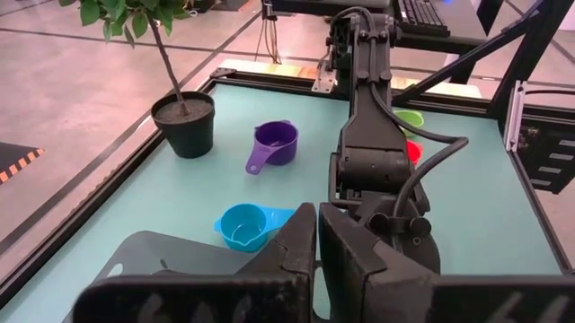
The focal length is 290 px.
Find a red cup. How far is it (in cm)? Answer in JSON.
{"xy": [418, 148], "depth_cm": 54.2}
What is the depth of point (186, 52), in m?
3.184
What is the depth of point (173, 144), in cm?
56.7
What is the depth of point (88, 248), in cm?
43.9
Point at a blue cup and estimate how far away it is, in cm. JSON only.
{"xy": [248, 220], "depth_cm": 45.6}
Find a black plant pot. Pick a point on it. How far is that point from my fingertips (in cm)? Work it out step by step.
Where the fingertips would meet: at (317, 215), depth ≈ 11.0 cm
Black plant pot: at (186, 129), depth ≈ 52.9 cm
Forward = object depth - fingertip depth = 52.9 - 11.0 = 41.9 cm
Right of the fingertips ≈ -19.9 cm
Down from the fingertips ≈ -8.3 cm
Straight-line distance = sqrt(forward^2 + right^2 + down^2) = sqrt(41.9^2 + (-19.9)^2 + (-8.3)^2) = 47.1 cm
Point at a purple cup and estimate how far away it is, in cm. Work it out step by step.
Position in the image: (274, 149)
Opposite edges: (254, 143), (295, 154)
Size in pixels = sqrt((295 - 254)^2 + (154 - 143)^2) = 42 px
Physical size ≈ 8.3 cm
Depth = focal length * physical size / size in pixels = 290 * 8.3 / 42 = 57.3 cm
